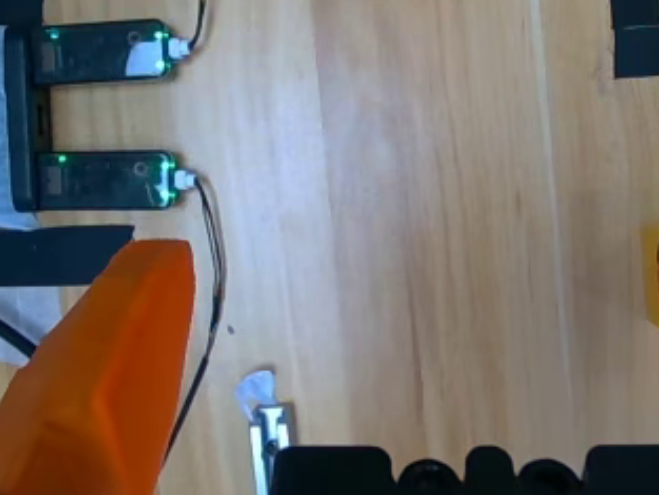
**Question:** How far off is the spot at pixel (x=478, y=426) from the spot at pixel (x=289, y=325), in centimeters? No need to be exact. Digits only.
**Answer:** 9

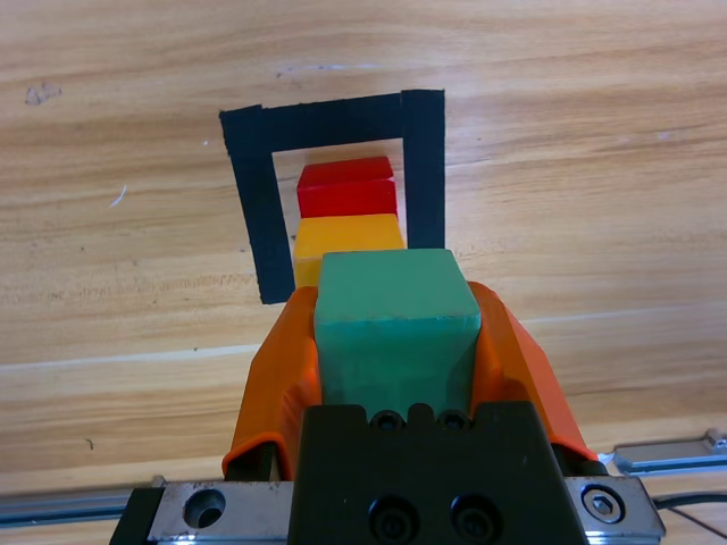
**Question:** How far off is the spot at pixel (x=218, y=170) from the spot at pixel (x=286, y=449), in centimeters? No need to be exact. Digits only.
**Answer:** 16

